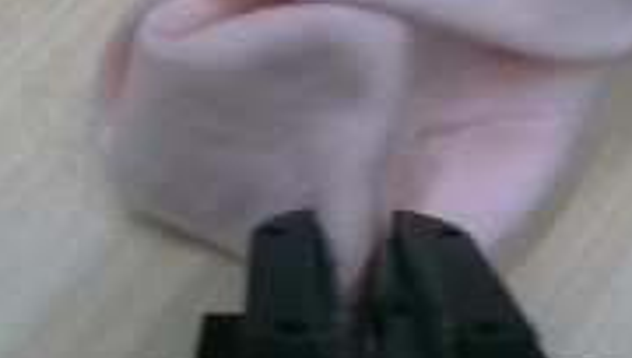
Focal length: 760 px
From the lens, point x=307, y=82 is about 3.6 inches away.
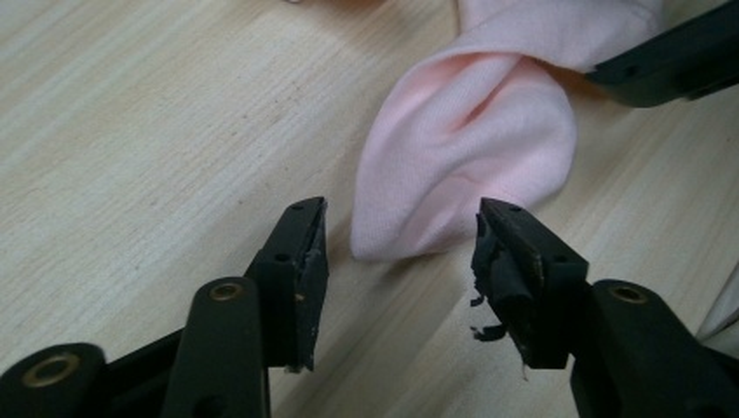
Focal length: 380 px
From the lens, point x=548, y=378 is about 4.4 inches away.
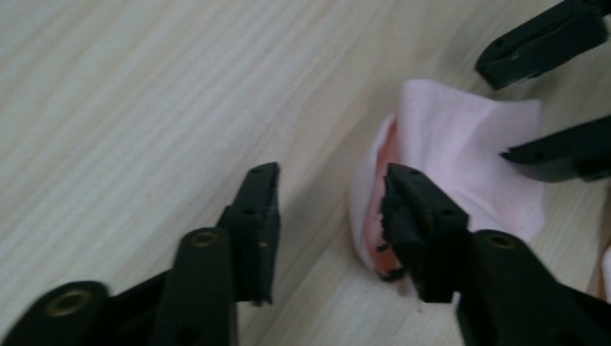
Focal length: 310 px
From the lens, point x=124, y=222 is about 4.8 inches away.
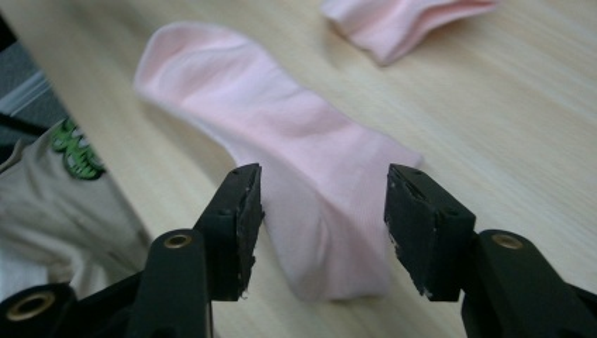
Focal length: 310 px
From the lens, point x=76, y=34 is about 8.7 inches away.
